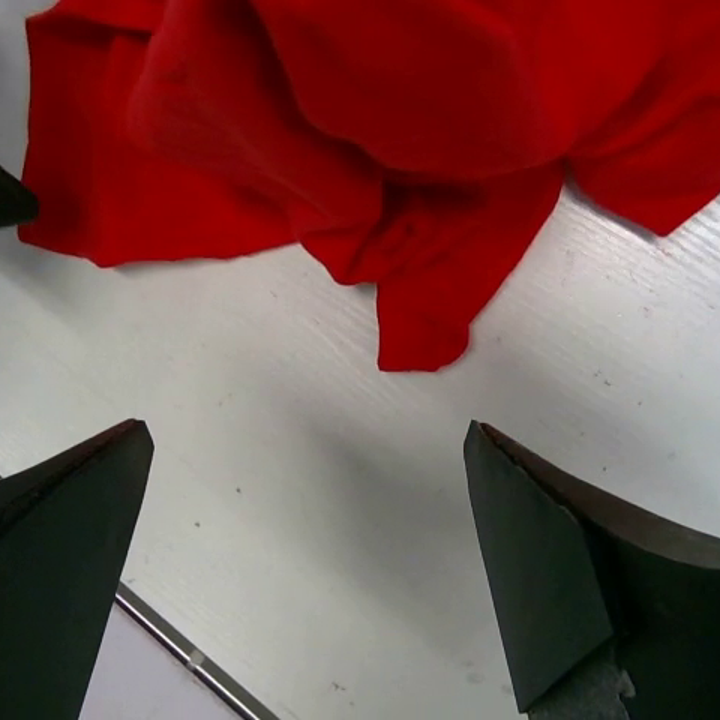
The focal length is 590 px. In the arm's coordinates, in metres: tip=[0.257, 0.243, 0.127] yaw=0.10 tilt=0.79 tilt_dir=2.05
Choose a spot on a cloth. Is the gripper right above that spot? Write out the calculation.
Cloth: pixel (402, 138)
Where the gripper would land: (406, 368)
Gap right in the picture ~ 0.023 m
Gap up in the picture ~ 0.070 m
Picture right, in the arm's axes = (cos(yaw), sin(yaw)) = (cos(0.10), sin(0.10)) = (0.995, 0.100)
Picture up, in the arm's axes = (-sin(yaw), cos(yaw)) = (-0.100, 0.995)
Move = gap right * picture right + gap up * picture up = 0.023 * (0.995, 0.100) + 0.070 * (-0.100, 0.995) = (0.016, 0.072) m
New position = tip + move = (0.257, 0.243) + (0.016, 0.072) = (0.273, 0.315) m
Distance to move = sqrt(0.016**2 + 0.072**2) = 0.074 m
Lined up (within 0.02 m)? 0.074 >= 0.02, so no
